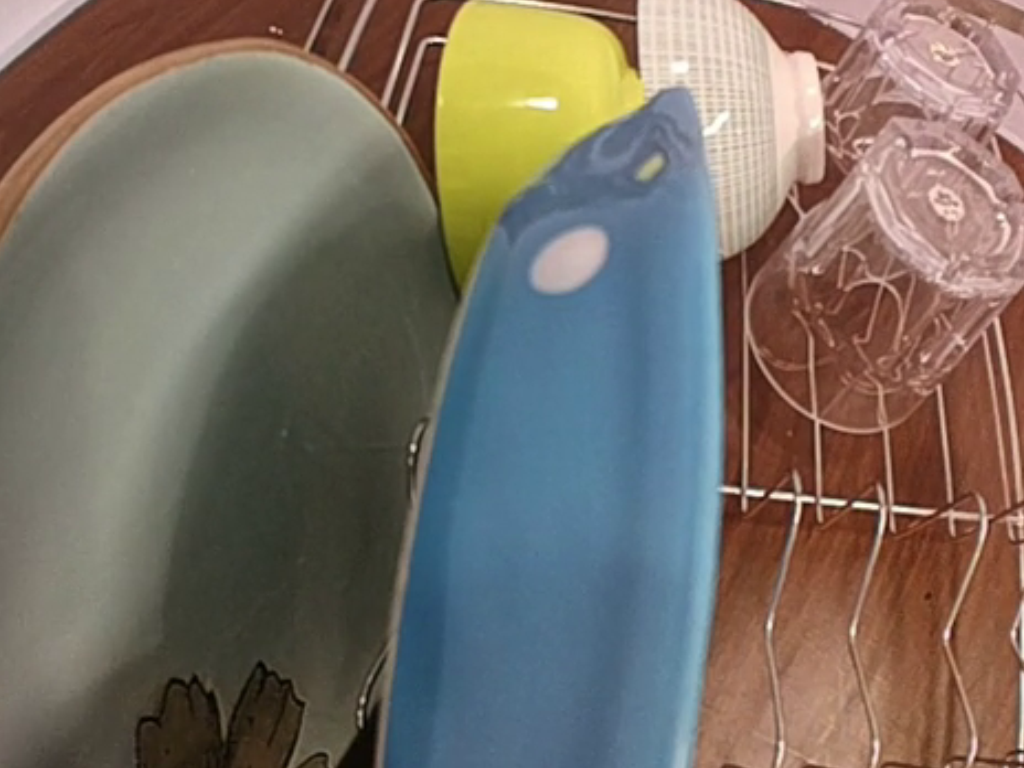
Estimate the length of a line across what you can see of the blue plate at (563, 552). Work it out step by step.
Physical size: about 2.6 cm
Edges: (428, 457), (719, 496)
Apparent size = sqrt((719 - 428)^2 + (496 - 457)^2) = 294 px
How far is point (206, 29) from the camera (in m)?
0.36
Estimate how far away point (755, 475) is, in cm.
27.2
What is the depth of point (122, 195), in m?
0.10
